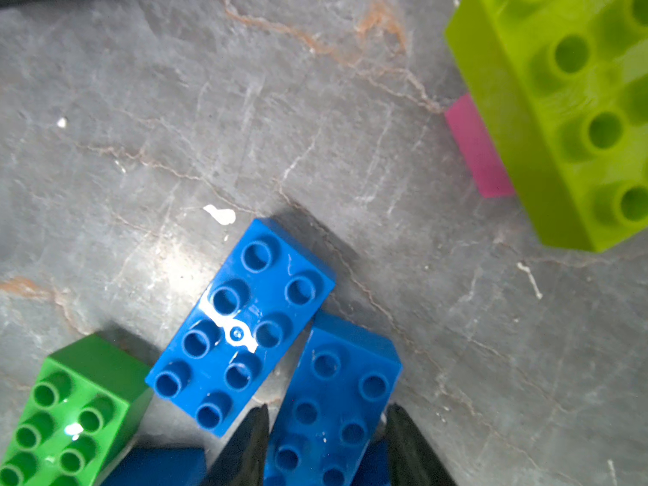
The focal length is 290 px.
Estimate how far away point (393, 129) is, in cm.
10.1
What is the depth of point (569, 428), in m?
0.113
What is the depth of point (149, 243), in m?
0.109
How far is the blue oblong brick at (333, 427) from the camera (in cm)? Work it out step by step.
True size ≈ 2.9 cm
Edge pixels: (281, 407), (369, 441)
Apparent size = √((369 - 281)² + (441 - 407)²) = 94 px
Depth = focal length · true size / apparent size = 290 · 2.9 / 94 = 8.9 cm
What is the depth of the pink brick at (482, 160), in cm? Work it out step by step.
True size ≈ 3.2 cm
Edge pixels: (455, 102), (500, 197)
Apparent size = √((500 - 455)² + (197 - 102)²) = 105 px
Depth = focal length · true size / apparent size = 290 · 3.2 / 105 = 8.8 cm
